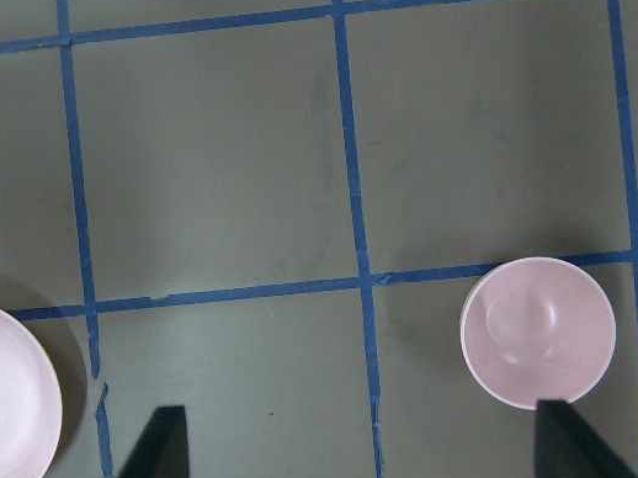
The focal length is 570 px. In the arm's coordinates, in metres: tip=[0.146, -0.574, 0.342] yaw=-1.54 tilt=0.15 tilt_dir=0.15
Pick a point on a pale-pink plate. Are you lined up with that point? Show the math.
Pale-pink plate: at (538, 325)
Spot straight below the gripper: (341, 294)
Error right in the image ~ 0.169 m
Error up in the image ~ -0.030 m
Image right, in the arm's axes = (cos(yaw), sin(yaw)) = (cos(-1.54), sin(-1.54)) = (0.031, -1.000)
Image up, in the arm's axes = (-sin(yaw), cos(yaw)) = (1.000, 0.031)
Move = error right * image right + error up * image up = 0.169 * (0.031, -1.000) + (-0.030) * (1.000, 0.031) = (-0.025, -0.170) m
Target = tip + move = (0.146, -0.574) + (-0.025, -0.170) = (0.121, -0.744) m
Length of the move = sqrt((-0.025)**2 + (-0.170)**2) = 0.172 m
Lined up (within 0.02 m)? 0.172 >= 0.02, so no
